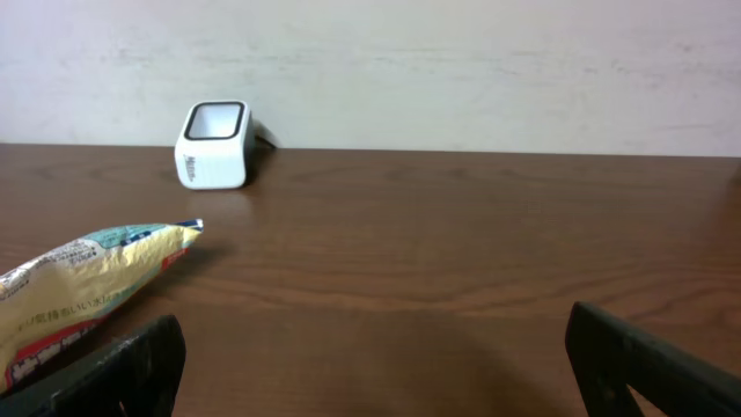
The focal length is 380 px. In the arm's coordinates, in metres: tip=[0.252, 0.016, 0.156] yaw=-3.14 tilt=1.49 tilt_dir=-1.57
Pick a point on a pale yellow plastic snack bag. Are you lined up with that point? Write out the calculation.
Pale yellow plastic snack bag: pixel (67, 287)
Where the gripper would land if lowered straight down: below the picture
Offset right in the picture ≈ -0.203 m
Offset up in the picture ≈ 0.124 m
Picture right, in the arm's axes = (cos(yaw), sin(yaw)) = (cos(-3.14), sin(-3.14)) = (-1.000, -0.002)
Picture up, in the arm's axes = (-sin(yaw), cos(yaw)) = (0.002, -1.000)
Move = offset right × picture right + offset up × picture up = -0.203 × (-1.000, -0.002) + 0.124 × (0.002, -1.000) = (0.203, -0.124) m
New position = tip + move = (0.252, 0.016) + (0.203, -0.124) = (0.455, -0.108) m
Length of the move = √(0.203² + (-0.124)²) = 0.238 m
Lined up (within 0.02 m)? 0.238 ≥ 0.02, so no
